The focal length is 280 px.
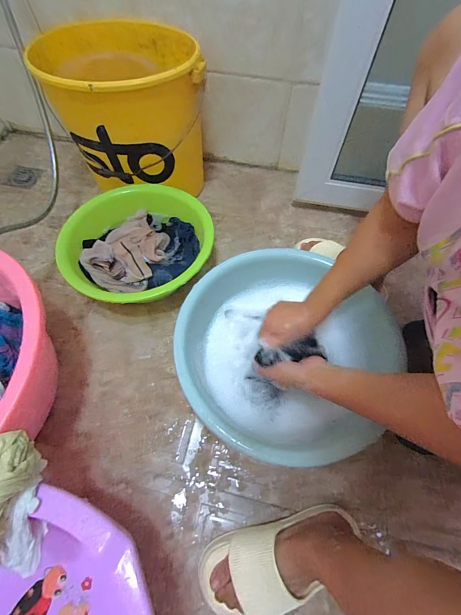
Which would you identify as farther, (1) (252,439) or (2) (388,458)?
(2) (388,458)

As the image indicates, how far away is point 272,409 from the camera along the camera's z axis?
49.2 cm

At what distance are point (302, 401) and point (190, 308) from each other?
10.37 inches

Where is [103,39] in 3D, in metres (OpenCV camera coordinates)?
(-0.284, -0.597, 0.622)

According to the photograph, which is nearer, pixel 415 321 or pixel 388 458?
pixel 388 458

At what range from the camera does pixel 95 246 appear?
0.63 metres

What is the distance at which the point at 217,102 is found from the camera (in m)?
0.73

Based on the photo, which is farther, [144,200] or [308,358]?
[144,200]

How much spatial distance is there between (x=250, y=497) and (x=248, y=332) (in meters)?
0.29

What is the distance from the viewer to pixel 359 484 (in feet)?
1.60

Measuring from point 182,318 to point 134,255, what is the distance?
0.745ft

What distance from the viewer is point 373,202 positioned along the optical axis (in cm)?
71.2

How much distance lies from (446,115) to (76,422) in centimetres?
66.8

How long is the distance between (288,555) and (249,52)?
0.94 metres

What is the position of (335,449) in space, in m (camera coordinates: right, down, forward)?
(0.149, 0.201, 0.394)

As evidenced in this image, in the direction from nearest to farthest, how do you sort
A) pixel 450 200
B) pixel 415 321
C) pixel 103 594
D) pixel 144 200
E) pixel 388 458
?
pixel 450 200
pixel 103 594
pixel 388 458
pixel 415 321
pixel 144 200

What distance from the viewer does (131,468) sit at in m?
0.49

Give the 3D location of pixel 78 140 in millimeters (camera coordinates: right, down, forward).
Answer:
(-350, -385, 640)

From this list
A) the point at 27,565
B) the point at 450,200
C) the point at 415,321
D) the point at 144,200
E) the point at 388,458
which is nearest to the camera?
the point at 450,200

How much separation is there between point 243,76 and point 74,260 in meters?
0.59

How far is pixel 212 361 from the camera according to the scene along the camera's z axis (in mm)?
531

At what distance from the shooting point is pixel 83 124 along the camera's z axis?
0.58m

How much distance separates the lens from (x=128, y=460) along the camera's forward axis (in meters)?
0.49
